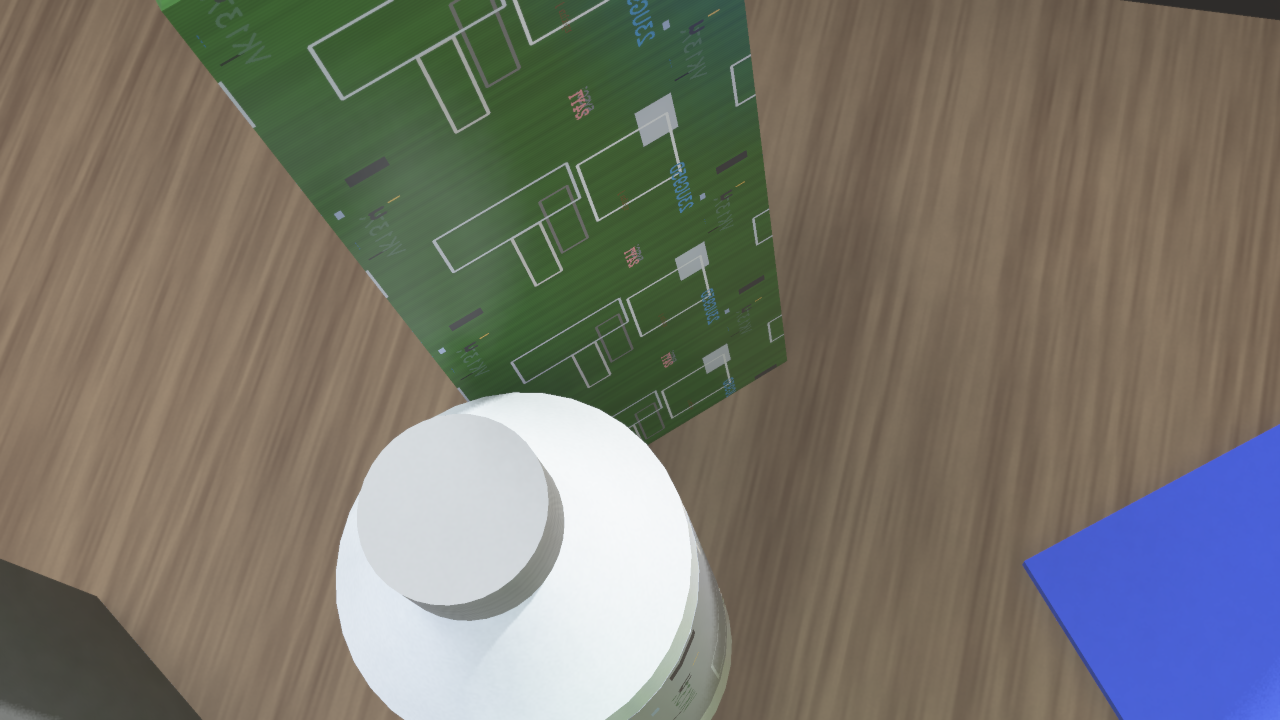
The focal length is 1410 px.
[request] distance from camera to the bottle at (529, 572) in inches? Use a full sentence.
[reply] Along the camera's viewing axis, the bottle at (529, 572) is 8.4 in out.
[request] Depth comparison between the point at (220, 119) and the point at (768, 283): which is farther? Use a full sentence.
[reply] For the point at (220, 119) versus the point at (768, 283), the deeper object is the point at (220, 119).
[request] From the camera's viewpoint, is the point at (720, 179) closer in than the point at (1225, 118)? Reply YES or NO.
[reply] YES
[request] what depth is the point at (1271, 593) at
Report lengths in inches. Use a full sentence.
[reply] The range from the camera to the point at (1271, 593) is 12.4 in.
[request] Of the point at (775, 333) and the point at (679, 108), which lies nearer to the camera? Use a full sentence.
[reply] Weighing the point at (775, 333) against the point at (679, 108) for camera distance, the nearer is the point at (679, 108).
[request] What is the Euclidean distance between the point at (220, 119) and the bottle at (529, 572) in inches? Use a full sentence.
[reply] Going straight from the point at (220, 119) to the bottle at (529, 572) covers 9.5 in.
